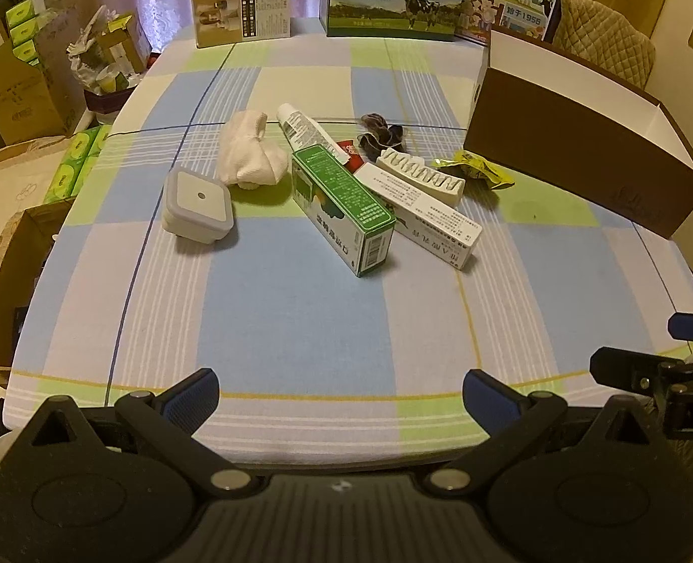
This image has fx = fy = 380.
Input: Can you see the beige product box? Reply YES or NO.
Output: YES
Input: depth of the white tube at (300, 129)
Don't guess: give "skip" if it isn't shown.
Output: 407 millimetres or so.
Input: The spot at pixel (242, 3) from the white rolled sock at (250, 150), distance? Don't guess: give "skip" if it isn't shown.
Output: Somewhere around 437 millimetres.
